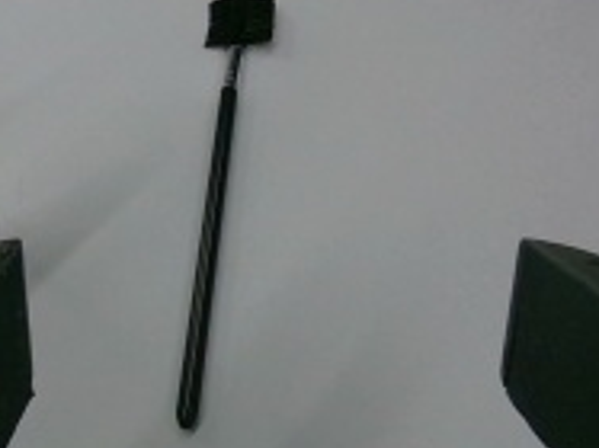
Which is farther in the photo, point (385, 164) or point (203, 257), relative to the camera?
point (385, 164)

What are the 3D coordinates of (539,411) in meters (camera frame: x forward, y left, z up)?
(0.089, -0.029, -0.023)

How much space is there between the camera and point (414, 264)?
209mm

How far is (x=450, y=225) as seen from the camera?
8.54 inches

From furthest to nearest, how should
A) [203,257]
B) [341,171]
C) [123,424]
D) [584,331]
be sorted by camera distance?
1. [341,171]
2. [203,257]
3. [123,424]
4. [584,331]

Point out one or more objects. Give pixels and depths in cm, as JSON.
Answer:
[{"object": "black brush", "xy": [216, 193], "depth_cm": 21.8}]

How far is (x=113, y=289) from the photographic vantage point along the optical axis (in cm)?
20.0

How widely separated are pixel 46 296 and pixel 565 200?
0.16 metres

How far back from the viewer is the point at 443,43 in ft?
0.85

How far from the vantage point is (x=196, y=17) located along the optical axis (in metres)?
0.27

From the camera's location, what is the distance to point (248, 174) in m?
0.23

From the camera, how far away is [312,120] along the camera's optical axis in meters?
0.24

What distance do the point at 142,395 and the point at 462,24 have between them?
0.18 metres

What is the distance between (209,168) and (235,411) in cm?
8.2

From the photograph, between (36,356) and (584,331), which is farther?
(36,356)

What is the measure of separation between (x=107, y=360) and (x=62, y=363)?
1.3 centimetres

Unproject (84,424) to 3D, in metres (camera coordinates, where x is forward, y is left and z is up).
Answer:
(0.177, 0.057, -0.053)

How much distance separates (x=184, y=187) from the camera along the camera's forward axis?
0.729ft
